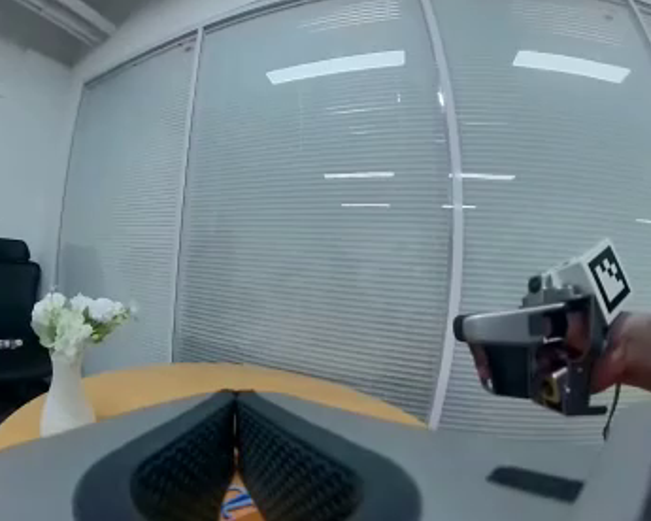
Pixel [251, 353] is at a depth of 1.085 metres.
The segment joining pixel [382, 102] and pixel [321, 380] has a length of 1.033 metres.
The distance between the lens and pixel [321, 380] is 0.987 metres.
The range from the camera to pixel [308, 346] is 1.051 metres.
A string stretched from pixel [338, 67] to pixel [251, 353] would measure 1.220 metres.
